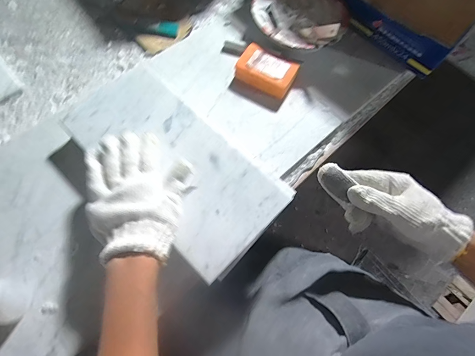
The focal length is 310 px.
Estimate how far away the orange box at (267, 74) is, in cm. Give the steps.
Opposite edges: (239, 58), (292, 84)
Actual span ~ 10.0 cm
Apparent span = sqrt((292 - 239)**2 + (84 - 58)**2) = 59 px
Depth = focal length * actual span / apparent span = 310 * 10.0 / 59 = 52.5 cm
